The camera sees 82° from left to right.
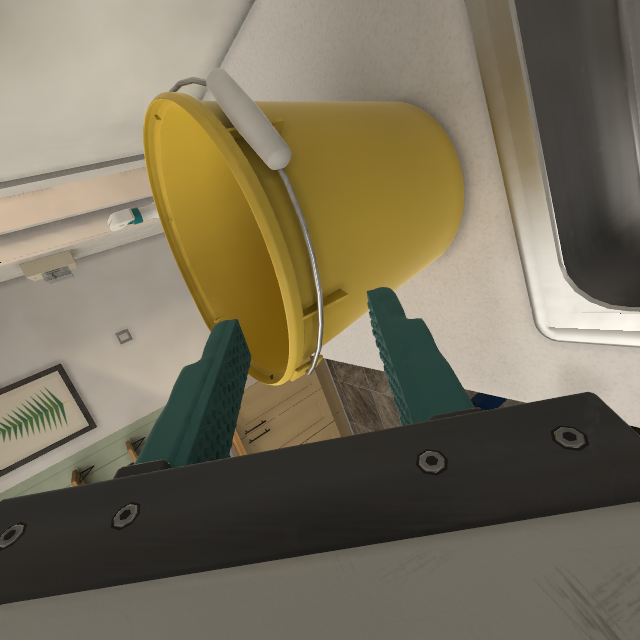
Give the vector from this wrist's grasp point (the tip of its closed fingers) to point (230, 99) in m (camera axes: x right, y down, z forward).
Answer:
(-0.053, -0.148, 0.090)

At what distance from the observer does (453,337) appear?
19.98 inches

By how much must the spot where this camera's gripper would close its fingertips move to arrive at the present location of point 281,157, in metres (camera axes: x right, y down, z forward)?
(-0.019, -0.105, 0.080)

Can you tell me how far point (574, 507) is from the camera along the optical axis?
47mm

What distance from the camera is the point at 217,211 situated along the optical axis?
1.548 feet

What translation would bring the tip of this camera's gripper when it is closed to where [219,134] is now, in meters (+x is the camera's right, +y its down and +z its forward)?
(-0.060, -0.124, 0.088)

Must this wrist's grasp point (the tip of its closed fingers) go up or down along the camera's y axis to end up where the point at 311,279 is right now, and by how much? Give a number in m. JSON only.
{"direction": "up", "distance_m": 0.032}

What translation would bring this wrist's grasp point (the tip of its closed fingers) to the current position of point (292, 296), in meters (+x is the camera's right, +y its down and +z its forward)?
(-0.014, -0.019, 0.106)

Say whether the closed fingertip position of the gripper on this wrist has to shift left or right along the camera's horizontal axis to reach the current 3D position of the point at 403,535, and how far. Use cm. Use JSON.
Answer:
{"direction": "right", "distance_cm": 1.7}

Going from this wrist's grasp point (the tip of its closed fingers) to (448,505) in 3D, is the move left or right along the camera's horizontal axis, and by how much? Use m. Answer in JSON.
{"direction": "right", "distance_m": 0.023}

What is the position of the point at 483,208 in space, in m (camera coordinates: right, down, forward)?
(0.176, -0.120, 0.395)

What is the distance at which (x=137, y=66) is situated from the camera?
1.961 feet

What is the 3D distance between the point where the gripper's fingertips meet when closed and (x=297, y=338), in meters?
0.129

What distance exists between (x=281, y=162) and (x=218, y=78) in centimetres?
7.7

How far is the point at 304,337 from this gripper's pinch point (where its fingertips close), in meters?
0.136

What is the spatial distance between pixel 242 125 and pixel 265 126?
1.7 centimetres

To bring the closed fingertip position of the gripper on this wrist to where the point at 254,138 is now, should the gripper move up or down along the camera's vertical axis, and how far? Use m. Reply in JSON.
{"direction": "up", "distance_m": 0.119}

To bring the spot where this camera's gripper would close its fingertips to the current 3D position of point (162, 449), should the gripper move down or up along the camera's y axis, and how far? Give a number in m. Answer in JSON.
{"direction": "down", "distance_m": 0.030}

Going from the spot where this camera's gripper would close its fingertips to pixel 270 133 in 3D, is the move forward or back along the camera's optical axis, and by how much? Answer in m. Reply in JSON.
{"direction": "forward", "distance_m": 0.081}
